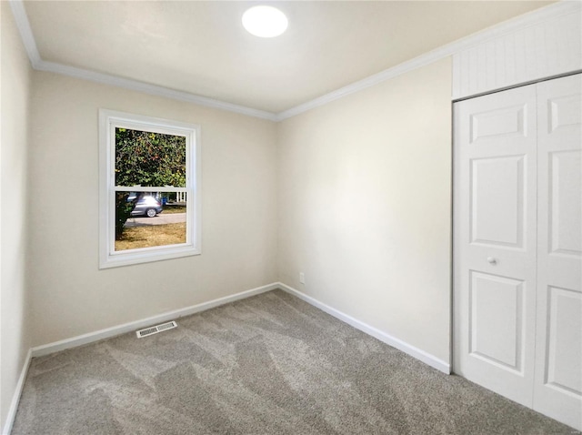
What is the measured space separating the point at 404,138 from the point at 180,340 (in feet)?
8.94

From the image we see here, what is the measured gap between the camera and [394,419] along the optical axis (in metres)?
1.63

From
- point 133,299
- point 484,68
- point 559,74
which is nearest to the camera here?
point 559,74

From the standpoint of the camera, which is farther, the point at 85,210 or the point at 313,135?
the point at 313,135

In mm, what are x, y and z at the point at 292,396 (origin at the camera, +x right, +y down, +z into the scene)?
(9, 1224, 1811)

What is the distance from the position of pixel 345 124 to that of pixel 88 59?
231cm

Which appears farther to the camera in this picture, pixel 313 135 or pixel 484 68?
pixel 313 135

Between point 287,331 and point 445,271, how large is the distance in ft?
5.08

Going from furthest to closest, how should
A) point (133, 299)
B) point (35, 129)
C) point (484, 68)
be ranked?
point (133, 299), point (35, 129), point (484, 68)

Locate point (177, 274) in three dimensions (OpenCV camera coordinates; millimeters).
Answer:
(-1268, 637, 2961)

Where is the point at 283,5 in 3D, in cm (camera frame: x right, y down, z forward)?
(-4, -123, 153)

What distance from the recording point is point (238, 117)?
11.0 ft

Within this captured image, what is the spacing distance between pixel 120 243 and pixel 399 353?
2870 mm

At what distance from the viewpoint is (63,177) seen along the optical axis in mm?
2293

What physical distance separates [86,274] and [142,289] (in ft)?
1.66

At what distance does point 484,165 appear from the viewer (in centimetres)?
184

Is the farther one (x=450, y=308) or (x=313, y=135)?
(x=313, y=135)

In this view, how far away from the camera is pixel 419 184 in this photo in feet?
7.13

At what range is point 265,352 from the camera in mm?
2309

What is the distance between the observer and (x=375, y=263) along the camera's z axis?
2.54 m

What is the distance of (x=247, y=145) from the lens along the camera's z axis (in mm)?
3447

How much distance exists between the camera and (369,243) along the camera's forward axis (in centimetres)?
257

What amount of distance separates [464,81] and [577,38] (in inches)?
21.8
